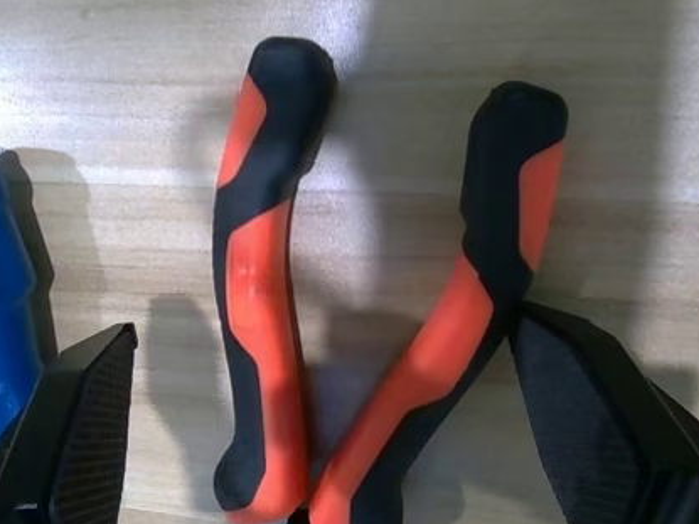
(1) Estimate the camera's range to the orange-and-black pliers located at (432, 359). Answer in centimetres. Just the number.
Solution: 12
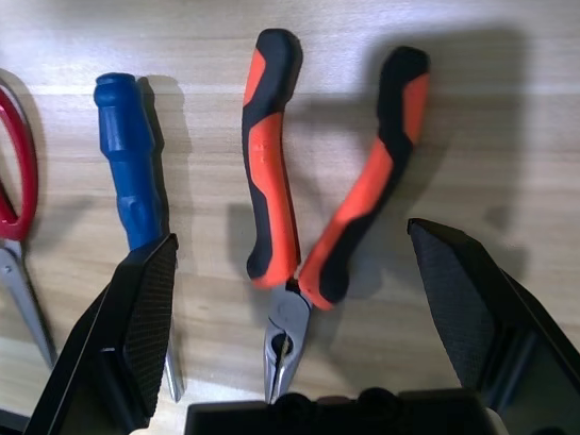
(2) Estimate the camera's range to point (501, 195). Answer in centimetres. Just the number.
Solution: 15
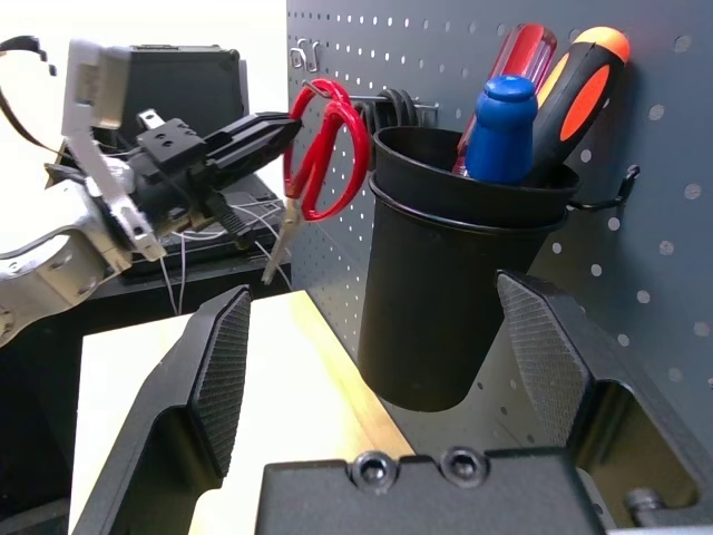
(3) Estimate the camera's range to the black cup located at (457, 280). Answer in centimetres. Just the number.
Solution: 24
